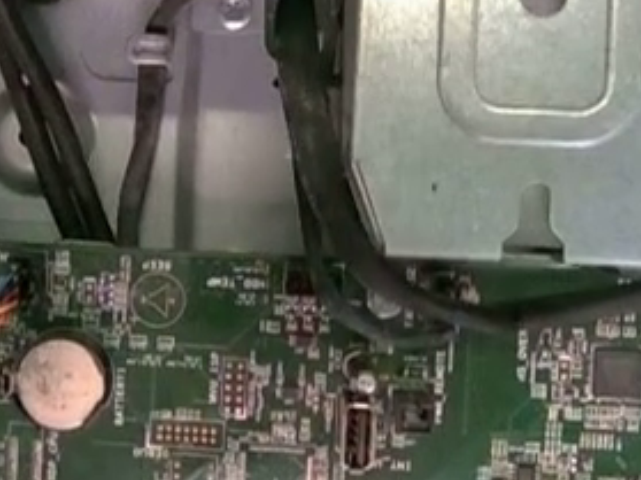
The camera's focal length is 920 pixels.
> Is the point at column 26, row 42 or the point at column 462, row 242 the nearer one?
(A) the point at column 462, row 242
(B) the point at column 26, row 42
A
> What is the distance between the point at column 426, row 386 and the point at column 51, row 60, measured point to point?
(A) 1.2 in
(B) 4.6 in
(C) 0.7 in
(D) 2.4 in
B
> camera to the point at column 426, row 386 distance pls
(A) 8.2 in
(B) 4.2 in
A
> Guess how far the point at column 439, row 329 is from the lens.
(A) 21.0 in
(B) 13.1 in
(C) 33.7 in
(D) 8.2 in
D
